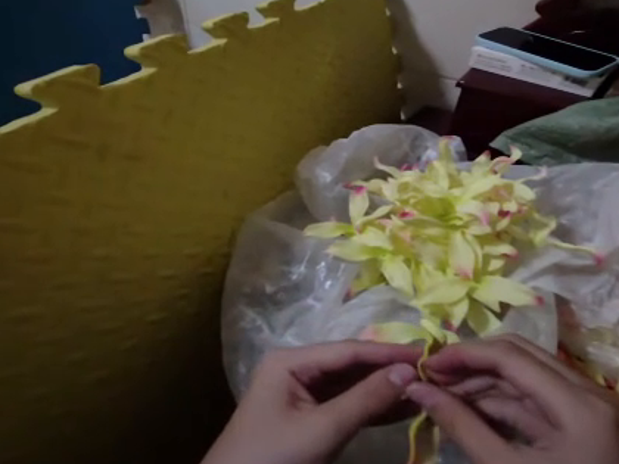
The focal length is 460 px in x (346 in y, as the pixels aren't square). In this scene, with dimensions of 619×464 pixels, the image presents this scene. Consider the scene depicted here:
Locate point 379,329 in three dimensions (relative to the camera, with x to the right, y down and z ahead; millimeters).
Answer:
(54, 90, 395)

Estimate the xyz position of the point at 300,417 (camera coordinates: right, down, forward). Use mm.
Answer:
(-4, 111, 269)

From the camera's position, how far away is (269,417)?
273mm

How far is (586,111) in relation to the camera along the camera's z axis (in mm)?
448

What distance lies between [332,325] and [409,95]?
21.18 inches

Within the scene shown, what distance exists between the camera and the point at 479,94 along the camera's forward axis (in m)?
0.527

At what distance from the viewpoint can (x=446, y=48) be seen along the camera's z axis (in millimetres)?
627

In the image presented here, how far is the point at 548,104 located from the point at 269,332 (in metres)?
0.432

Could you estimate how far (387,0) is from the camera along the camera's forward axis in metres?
0.590

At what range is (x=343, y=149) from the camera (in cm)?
45.5

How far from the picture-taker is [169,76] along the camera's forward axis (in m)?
0.320

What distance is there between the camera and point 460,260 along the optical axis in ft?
1.216

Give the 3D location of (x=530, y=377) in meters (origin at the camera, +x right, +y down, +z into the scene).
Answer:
(0.097, 0.079, 0.236)

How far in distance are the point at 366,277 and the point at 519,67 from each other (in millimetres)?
363

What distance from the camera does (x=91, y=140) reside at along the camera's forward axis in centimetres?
29.1
